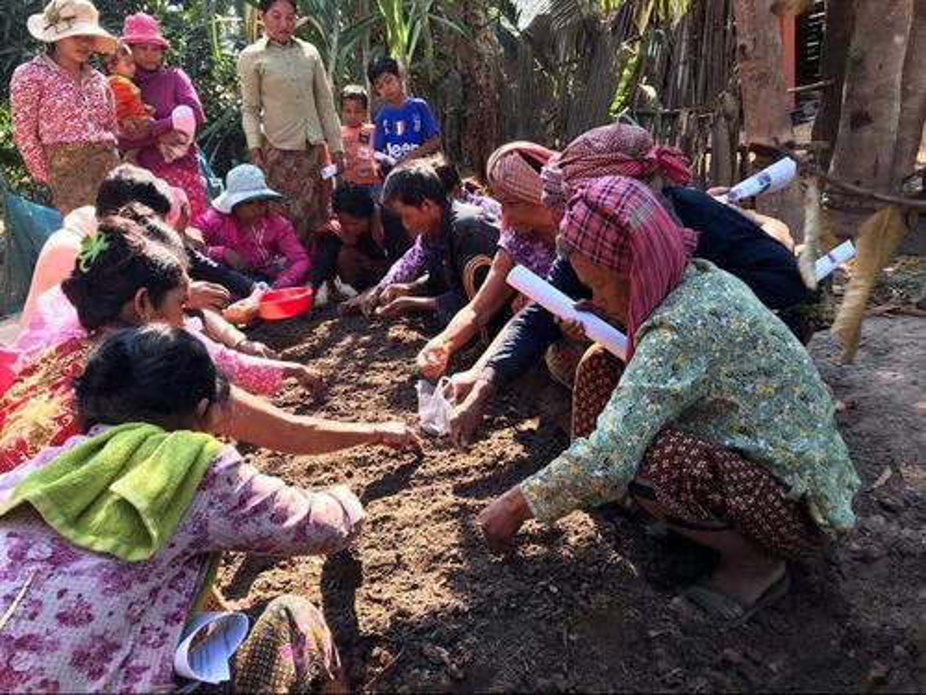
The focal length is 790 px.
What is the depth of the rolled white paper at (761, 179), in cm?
247.1
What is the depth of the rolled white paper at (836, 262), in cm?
218.6
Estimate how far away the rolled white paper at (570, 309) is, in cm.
232.3
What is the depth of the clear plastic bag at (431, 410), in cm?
272.7
